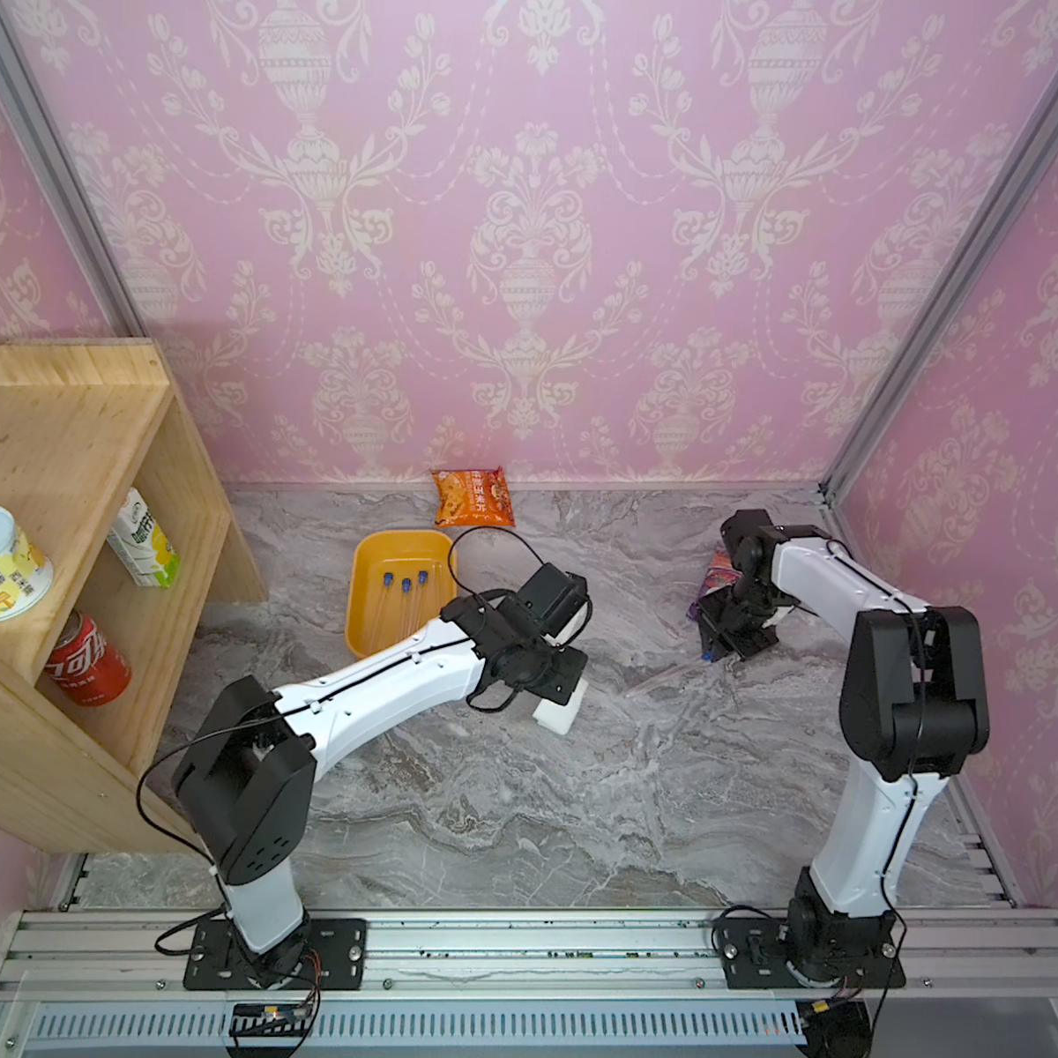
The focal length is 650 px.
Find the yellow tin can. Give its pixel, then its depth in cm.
(15, 576), 52.7 cm
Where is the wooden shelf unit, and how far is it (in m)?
(16, 637), 0.531 m
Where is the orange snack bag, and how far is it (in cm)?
(480, 496), 116.6 cm
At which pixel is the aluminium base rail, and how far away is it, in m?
(655, 973), 0.744 m
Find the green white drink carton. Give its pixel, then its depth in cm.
(151, 562), 79.0 cm
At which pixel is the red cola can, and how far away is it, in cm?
(81, 663), 66.2 cm
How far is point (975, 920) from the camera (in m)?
0.79
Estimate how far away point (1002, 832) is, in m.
0.87
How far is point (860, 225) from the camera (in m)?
0.89
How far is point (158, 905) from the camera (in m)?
0.80
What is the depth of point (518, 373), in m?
1.07
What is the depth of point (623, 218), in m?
0.88
